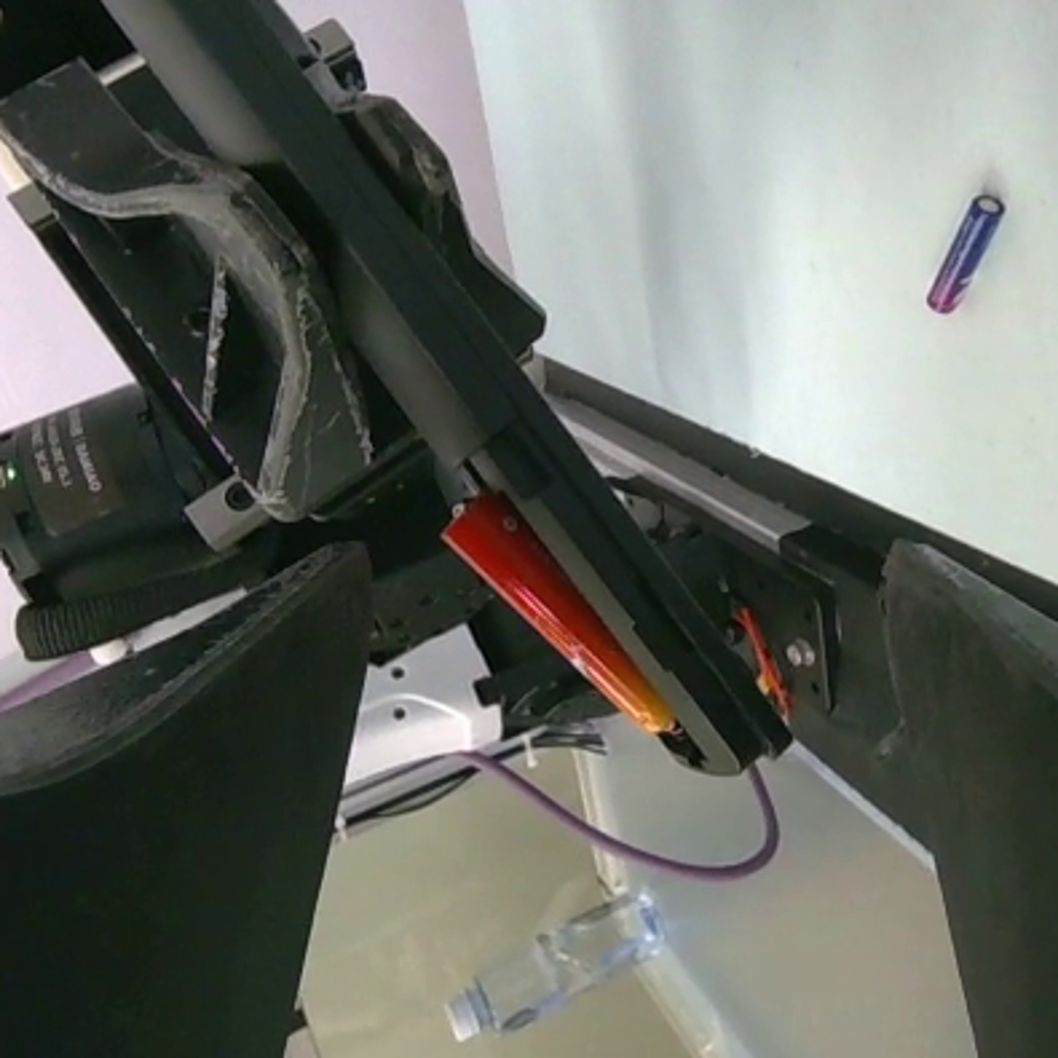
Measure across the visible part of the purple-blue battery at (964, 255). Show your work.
True span ≈ 4.3 cm
Edges: (938, 313), (992, 196)
Span in pixels = √((992 − 938)² + (313 − 196)²) = 129 px
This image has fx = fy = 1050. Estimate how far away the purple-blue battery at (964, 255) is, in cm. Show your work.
Depth = focal length × true span / span in pixels = 1050 × 4.3 / 129 = 35.0 cm
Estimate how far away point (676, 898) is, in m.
0.83
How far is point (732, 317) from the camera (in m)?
0.50
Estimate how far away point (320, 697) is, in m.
0.12
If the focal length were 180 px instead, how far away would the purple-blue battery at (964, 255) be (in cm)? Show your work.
Depth = focal length × true span / span in pixels = 180 × 4.3 / 129 = 6.0 cm
